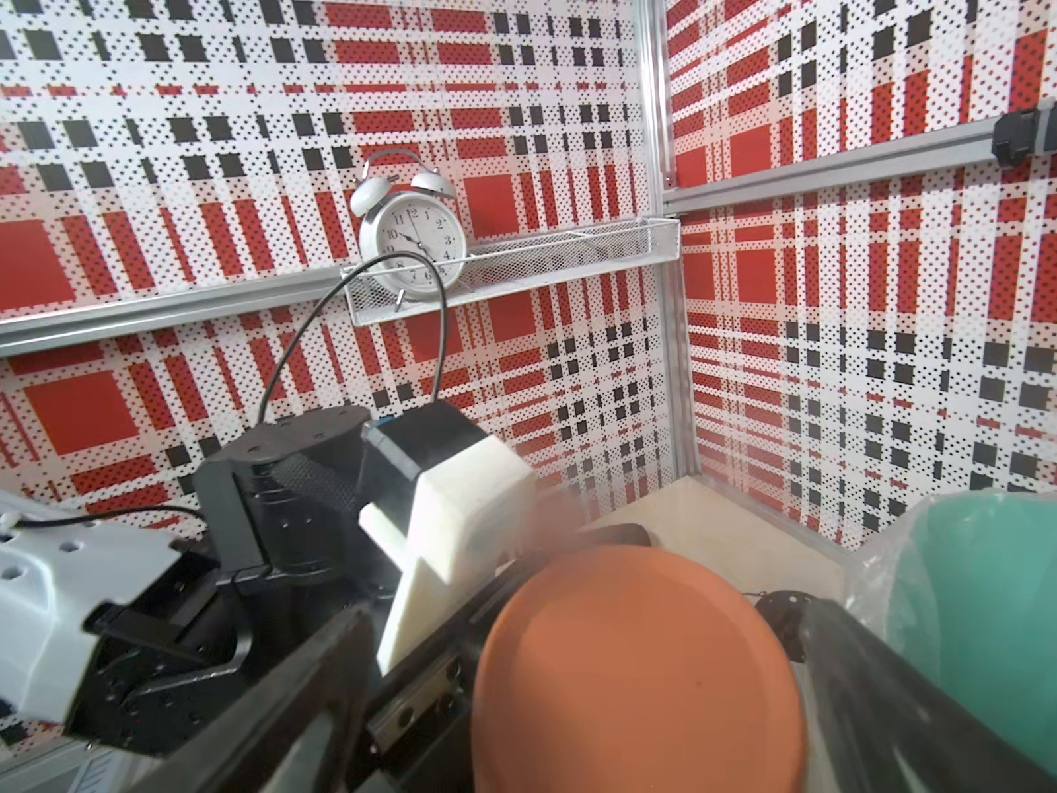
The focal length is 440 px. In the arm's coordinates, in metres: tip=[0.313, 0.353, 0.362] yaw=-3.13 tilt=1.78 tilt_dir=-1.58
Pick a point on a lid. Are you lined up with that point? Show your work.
Lid: at (639, 673)
Spot straight below the gripper: (601, 750)
Error right in the image ≈ 0.010 m
Error up in the image ≈ 0.018 m
Image right, in the arm's axes = (cos(yaw), sin(yaw)) = (cos(-3.13), sin(-3.13)) = (-1.000, -0.012)
Image up, in the arm's axes = (-sin(yaw), cos(yaw)) = (0.012, -1.000)
Move = error right × image right + error up × image up = 0.010 × (-1.000, -0.012) + 0.018 × (0.012, -1.000) = (-0.010, -0.018) m
Target = tip + move = (0.313, 0.353) + (-0.010, -0.018) = (0.303, 0.335) m
Distance to move = √((-0.010)² + (-0.018)²) = 0.021 m
Lined up (within 0.02 m)? 0.021 ≥ 0.02, so no
